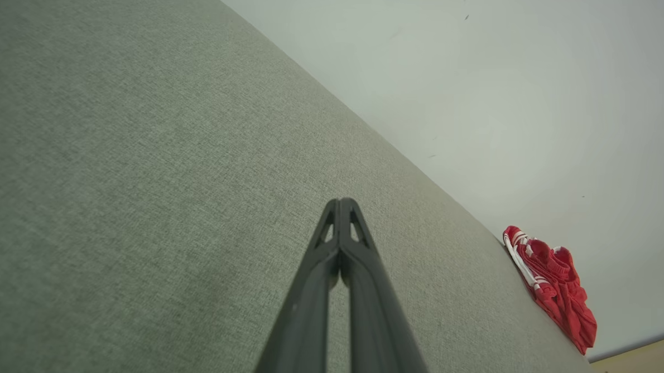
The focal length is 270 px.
Please determine whether the surface at <216, 15> is closer to the camera than the surface at <126, 201>. True or false?
false
If I'm looking through this camera, how far away is the surface at <160, 296>?
12.8 cm
Give me the depth of the surface at <573, 71>.
53.1 cm
Need depth of the surface at <276, 250> from the camera.
17.7 cm
Is the surface at <120, 309> farther from the camera than the surface at <501, 368>? True or false?
false
How far is the surface at <573, 71> from the surface at <126, 201>?
75.3 cm
